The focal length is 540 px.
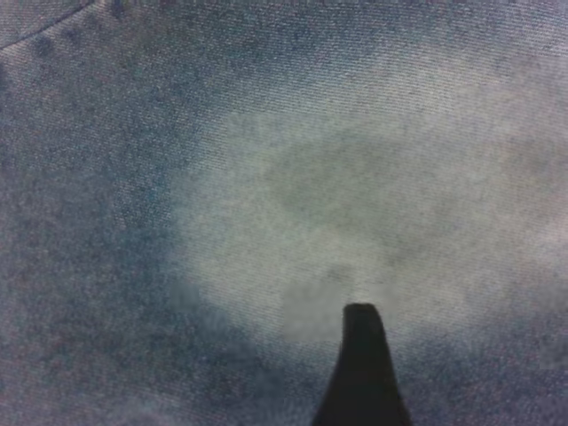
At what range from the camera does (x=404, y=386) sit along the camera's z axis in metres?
0.14

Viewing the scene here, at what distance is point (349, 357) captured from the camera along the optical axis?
0.10 metres

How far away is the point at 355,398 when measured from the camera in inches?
3.45

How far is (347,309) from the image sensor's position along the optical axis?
123 millimetres
